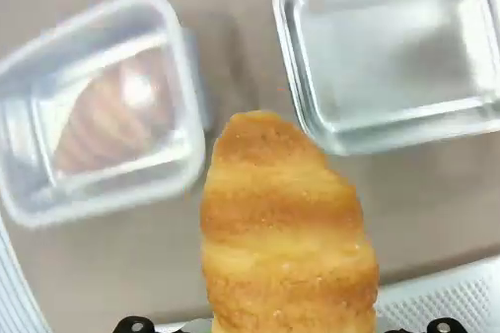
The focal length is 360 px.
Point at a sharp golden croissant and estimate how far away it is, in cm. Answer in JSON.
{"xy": [287, 275], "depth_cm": 8.4}
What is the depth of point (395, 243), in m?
0.295
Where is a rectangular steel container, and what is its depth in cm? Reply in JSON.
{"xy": [410, 41], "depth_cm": 25.0}
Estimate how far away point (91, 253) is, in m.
0.304
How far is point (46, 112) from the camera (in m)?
0.262
